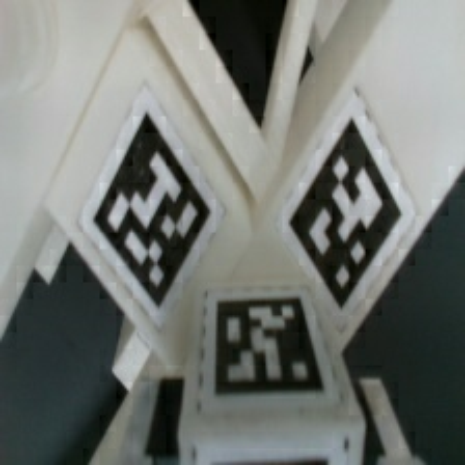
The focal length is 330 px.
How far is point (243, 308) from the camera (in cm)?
7.7
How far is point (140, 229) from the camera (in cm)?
8.8
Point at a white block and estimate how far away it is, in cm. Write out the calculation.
Location: (281, 393)
Endpoints: (187, 375), (345, 375)
Apparent size = 345 − 187 = 158 px
True size ≈ 3.1 cm
Depth = focal length × true size / apparent size = 330 × 3.1 / 158 = 6.5 cm
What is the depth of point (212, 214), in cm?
8.8
